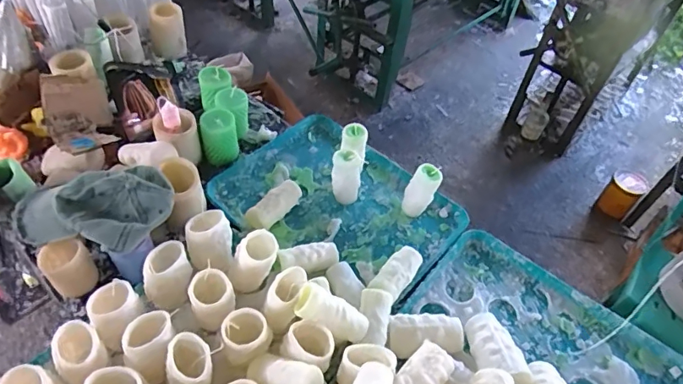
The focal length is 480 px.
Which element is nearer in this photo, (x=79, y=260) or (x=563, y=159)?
(x=79, y=260)

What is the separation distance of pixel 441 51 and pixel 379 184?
5.619ft

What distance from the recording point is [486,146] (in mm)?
2112

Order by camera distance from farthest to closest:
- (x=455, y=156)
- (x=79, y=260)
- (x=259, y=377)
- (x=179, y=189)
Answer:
(x=455, y=156), (x=179, y=189), (x=79, y=260), (x=259, y=377)

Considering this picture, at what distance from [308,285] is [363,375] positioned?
0.157m

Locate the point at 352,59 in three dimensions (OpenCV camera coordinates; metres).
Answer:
(0.049, -0.608, 2.226)

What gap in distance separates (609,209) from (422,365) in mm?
1500

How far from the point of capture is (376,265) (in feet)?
2.885

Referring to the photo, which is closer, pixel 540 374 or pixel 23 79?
pixel 540 374

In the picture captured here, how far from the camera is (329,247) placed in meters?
0.861

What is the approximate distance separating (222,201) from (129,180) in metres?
0.198

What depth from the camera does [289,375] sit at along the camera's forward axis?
64.7 cm

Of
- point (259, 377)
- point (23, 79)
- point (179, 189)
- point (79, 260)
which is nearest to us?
point (259, 377)

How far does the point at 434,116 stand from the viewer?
220.4 cm

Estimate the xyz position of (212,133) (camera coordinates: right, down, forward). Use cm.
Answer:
(-25.3, -11.5, 95.2)

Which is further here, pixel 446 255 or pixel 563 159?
pixel 563 159

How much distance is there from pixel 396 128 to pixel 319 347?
1.542 metres

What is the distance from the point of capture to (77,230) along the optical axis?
75.6 cm

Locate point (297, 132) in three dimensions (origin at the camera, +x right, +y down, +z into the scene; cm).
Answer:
(-9.9, -13.3, 108.3)

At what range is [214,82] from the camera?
1031 millimetres

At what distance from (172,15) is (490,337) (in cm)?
99.4

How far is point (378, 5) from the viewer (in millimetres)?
2237

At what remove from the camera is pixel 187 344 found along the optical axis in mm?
677
